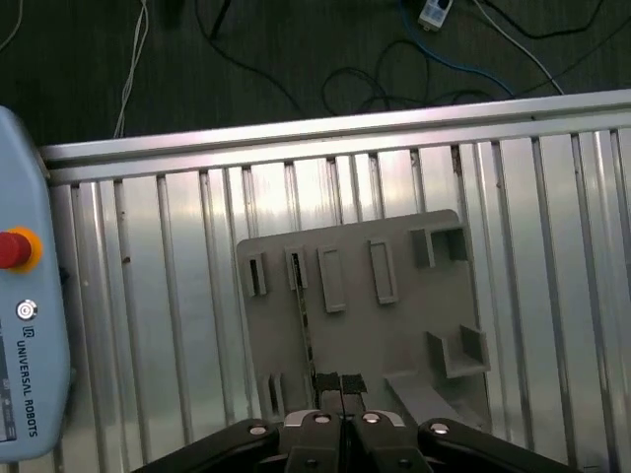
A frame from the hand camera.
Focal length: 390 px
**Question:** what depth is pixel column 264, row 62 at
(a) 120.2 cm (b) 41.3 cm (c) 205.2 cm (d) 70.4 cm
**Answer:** a

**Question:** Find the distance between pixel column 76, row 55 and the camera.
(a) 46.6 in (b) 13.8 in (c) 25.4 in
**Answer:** a

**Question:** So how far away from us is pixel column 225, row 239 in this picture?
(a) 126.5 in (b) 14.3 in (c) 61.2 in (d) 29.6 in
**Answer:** b

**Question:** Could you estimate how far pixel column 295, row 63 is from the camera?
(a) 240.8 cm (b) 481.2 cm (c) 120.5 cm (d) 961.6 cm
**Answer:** c

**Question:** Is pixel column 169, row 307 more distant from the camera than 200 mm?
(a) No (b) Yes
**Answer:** b

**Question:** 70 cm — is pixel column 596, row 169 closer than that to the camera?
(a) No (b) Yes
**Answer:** b

